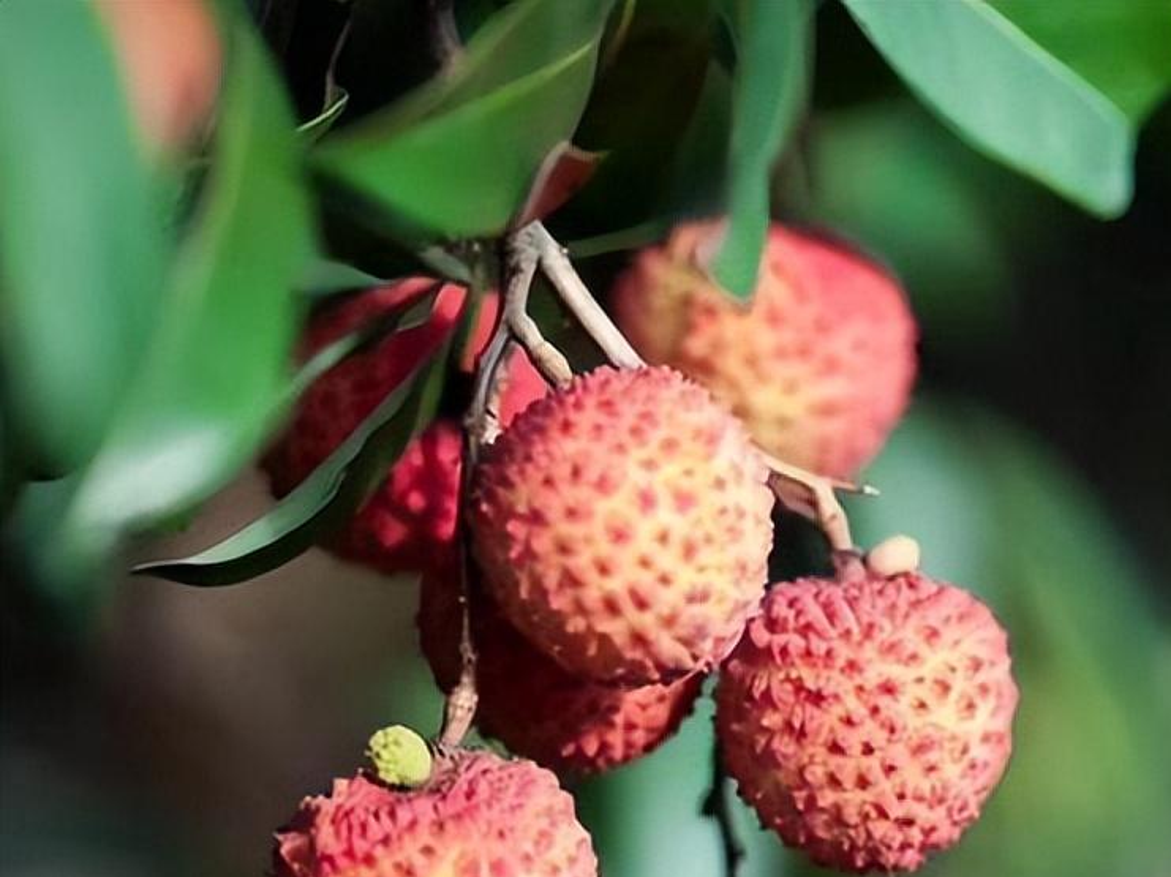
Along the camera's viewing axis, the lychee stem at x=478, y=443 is 31 centimeters out.
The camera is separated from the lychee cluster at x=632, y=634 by 31 centimeters.
